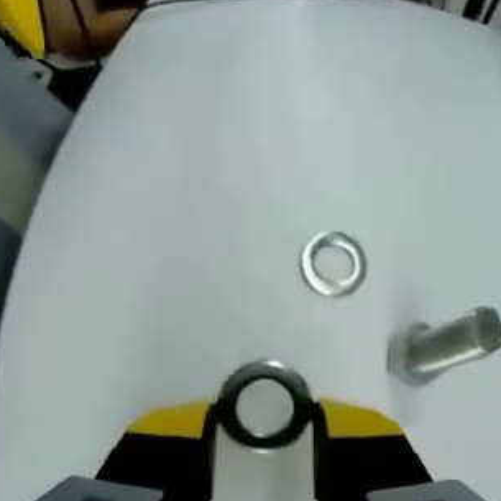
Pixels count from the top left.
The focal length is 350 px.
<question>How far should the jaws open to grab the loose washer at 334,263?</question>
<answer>3.6 centimeters.</answer>
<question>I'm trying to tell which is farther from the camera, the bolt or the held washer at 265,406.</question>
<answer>The held washer.</answer>
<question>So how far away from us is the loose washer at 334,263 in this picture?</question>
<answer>18.3 centimeters.</answer>
